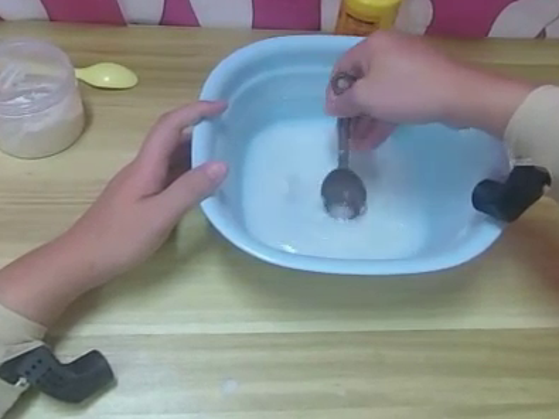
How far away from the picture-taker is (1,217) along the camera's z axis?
562 millimetres

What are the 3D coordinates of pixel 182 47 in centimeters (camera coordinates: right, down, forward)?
(-10.0, -18.2, 65.5)

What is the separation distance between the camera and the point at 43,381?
0.47 metres

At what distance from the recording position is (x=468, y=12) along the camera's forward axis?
67.5 centimetres

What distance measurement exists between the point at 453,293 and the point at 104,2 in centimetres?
44.7

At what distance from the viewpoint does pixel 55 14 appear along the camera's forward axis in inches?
26.16

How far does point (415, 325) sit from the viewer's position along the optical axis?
1.803ft

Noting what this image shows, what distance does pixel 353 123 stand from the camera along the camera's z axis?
54.4cm

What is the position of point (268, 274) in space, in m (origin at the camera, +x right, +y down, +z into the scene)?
(-0.009, 0.058, 0.558)

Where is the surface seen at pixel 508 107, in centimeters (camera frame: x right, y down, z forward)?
(15.5, -7.5, 43.7)

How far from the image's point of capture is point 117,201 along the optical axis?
482mm

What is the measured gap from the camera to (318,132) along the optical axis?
24.52 inches

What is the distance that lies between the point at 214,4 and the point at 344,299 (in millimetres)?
355

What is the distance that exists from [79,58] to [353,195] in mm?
316

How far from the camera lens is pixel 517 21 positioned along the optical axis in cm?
70.7

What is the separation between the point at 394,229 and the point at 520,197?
139 millimetres

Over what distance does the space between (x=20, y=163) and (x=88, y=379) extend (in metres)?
0.22
